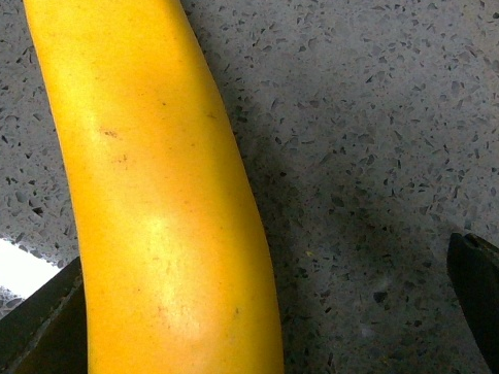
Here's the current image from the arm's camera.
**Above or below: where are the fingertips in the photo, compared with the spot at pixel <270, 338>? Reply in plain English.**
The fingertips appear above the spot at pixel <270, 338> in the photo.

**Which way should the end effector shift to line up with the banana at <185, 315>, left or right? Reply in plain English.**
Left, no doubt.

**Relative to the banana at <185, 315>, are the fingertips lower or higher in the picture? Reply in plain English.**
In the picture, the fingertips appear higher than the banana at <185, 315>.

